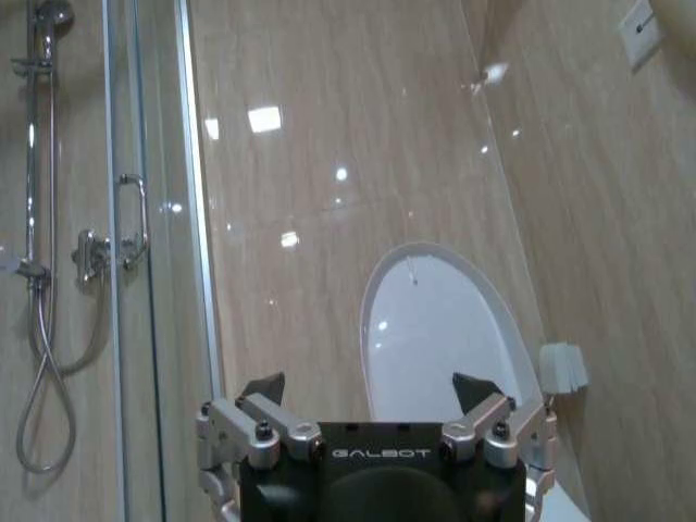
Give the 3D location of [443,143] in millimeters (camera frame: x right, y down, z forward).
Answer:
(334, -342, 1301)

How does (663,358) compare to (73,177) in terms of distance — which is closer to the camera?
(663,358)

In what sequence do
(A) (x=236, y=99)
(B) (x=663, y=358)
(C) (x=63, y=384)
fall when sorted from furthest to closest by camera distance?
1. (A) (x=236, y=99)
2. (C) (x=63, y=384)
3. (B) (x=663, y=358)

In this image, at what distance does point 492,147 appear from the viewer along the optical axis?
1.314m

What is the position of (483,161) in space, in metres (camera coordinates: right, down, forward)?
(0.482, -0.291, 1.299)

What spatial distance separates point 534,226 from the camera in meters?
1.164

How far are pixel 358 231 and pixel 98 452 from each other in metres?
0.901

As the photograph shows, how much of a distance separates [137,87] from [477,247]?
1050 millimetres

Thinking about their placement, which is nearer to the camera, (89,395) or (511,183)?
(89,395)

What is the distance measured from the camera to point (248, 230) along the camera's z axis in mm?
1161

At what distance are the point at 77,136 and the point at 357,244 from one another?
0.968 metres

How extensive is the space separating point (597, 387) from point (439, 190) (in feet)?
2.144

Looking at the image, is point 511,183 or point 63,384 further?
point 511,183

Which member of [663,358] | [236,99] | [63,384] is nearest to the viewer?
[663,358]

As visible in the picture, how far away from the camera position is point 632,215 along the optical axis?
0.819 metres

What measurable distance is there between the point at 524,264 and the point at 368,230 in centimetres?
55.4

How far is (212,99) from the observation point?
48.85 inches

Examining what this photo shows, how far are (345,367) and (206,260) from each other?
1.650 ft

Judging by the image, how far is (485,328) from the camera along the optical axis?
88.1 centimetres

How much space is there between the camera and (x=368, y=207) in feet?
4.001

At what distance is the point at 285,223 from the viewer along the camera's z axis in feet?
3.865

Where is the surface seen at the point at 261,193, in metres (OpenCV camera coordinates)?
(-0.310, -0.187, 1.195)

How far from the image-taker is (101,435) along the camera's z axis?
979 millimetres
